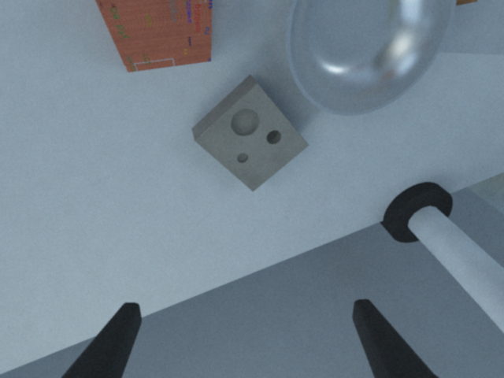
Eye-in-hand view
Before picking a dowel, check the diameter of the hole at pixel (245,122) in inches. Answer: ~1in
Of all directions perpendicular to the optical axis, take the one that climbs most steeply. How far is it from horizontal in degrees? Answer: ~38 deg
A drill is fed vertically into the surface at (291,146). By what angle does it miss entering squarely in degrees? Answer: ~0 deg
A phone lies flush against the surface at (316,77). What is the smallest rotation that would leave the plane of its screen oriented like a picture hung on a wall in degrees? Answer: ~47 deg
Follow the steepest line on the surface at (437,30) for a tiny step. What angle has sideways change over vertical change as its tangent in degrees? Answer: ~19 deg
